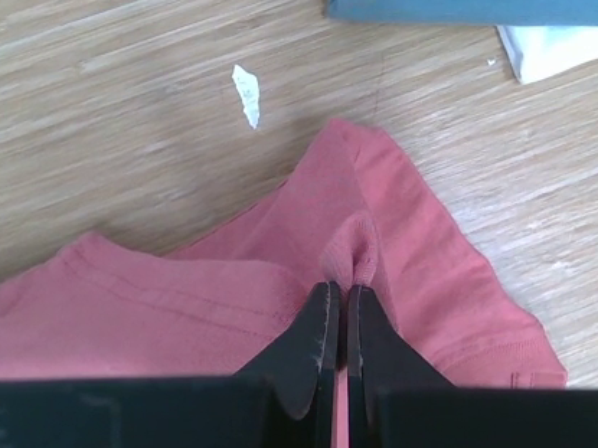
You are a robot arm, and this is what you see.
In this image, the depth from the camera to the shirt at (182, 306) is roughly 9.4 in.
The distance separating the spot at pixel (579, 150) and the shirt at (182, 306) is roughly 8.0 in.
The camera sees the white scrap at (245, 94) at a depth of 10.5 in.
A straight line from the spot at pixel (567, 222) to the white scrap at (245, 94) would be 6.7 in long.
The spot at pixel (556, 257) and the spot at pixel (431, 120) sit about 3.7 in from each other.
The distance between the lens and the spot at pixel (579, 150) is 10.6 in.
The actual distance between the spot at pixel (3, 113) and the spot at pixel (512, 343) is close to 10.2 in.
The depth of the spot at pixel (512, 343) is 10.3 in.
